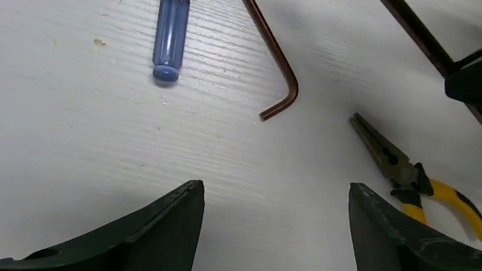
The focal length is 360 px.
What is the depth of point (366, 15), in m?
0.267
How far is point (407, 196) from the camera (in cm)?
27.8
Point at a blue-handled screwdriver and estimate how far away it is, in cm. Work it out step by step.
Position in the image: (175, 4)
Endpoints: (160, 2), (189, 6)
Apparent size = sqrt((189 - 160)^2 + (6 - 2)^2) = 29 px
Actual size: about 1.7 cm
Distance = focal length * actual size / apparent size = 360 * 1.7 / 29 = 21.1 cm
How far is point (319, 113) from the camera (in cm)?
26.2
